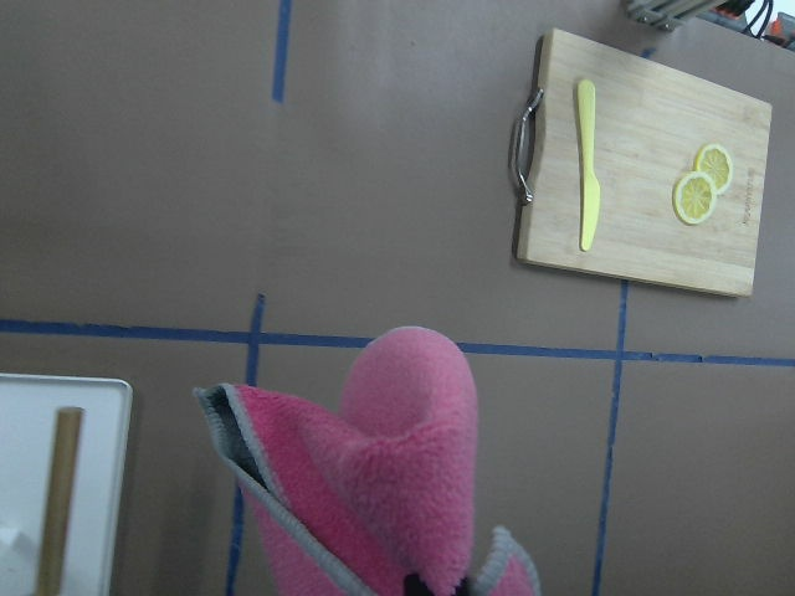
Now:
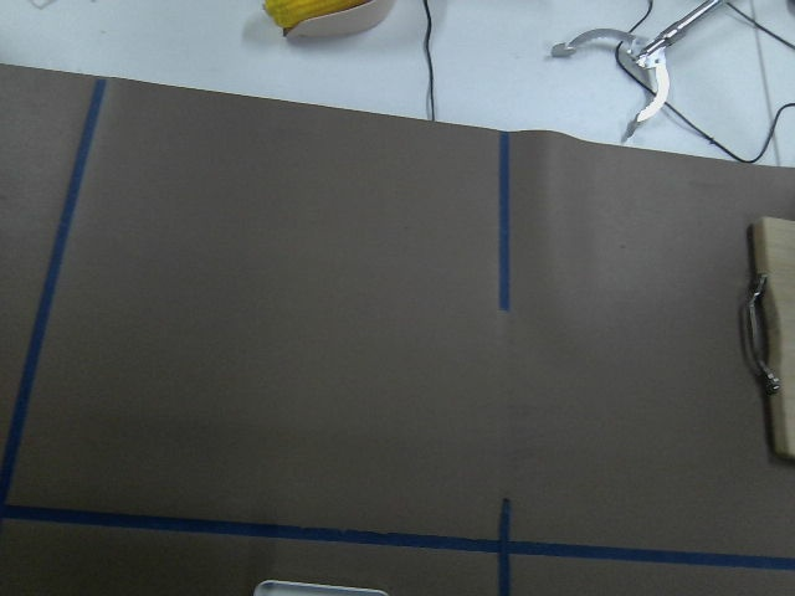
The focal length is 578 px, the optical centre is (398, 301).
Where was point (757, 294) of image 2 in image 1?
[531, 109]
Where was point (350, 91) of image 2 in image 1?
out of view
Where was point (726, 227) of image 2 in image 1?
[517, 33]
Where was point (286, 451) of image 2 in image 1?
[5, 239]
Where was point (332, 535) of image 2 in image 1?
[67, 328]
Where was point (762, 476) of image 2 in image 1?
[502, 279]
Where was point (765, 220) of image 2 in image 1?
[555, 32]
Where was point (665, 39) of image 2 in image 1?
out of view
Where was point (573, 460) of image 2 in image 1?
[332, 259]
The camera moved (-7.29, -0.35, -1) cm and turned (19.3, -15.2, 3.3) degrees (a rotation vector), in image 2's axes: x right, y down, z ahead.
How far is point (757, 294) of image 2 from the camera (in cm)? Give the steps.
In image 1: (531, 109)
Lens distortion: small
With the camera's turn undone = (531, 109) rotated by (-19.3, 15.2, -3.3) degrees = (689, 291)
Shift in x = 689 - 757 = -68 px
Pixels from centre = 689 - 398 = 291 px
Depth = (focal length * move right - pixels from centre * move ahead) / shift = (578 * (-7.29) - 291 * (-1)) / (-68) = (-4213.62 - (-291)) / (-68) = -3922.62 / (-68) = 57.7 cm
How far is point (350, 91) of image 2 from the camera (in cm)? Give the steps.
In image 1: out of view, so can't triangulate
Depth by eye: about 70.5 cm
